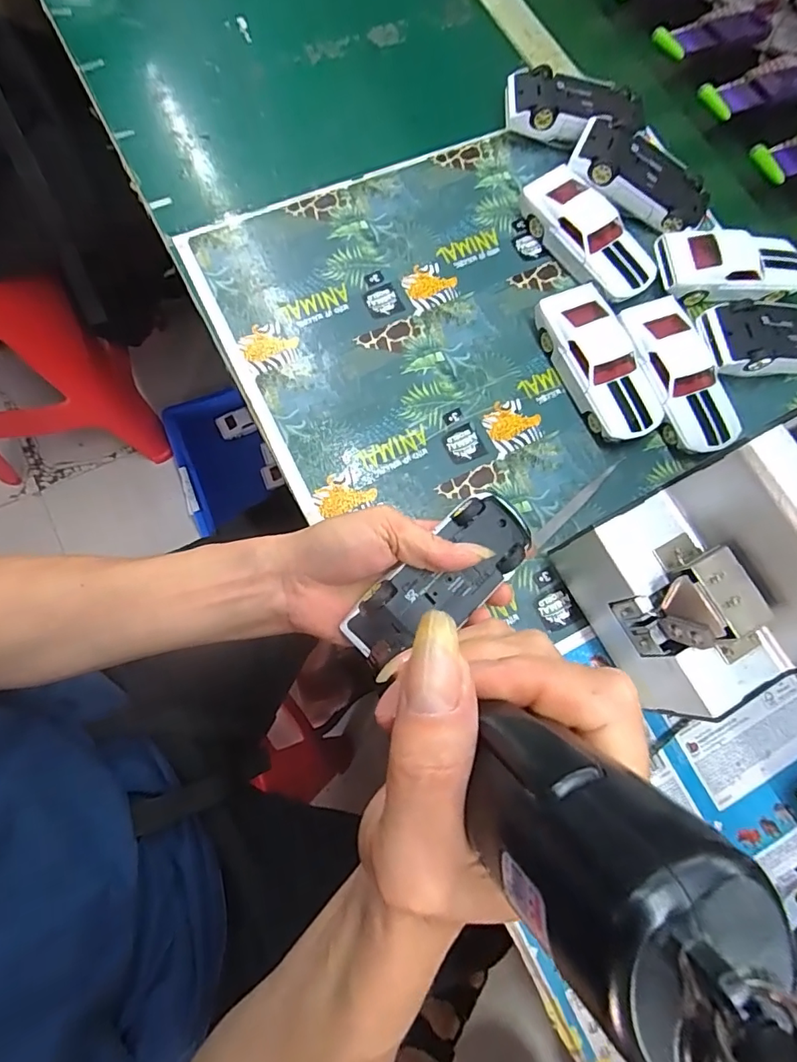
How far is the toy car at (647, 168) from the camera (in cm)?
43.4
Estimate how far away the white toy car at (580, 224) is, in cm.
42.3
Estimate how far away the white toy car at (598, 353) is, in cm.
39.4
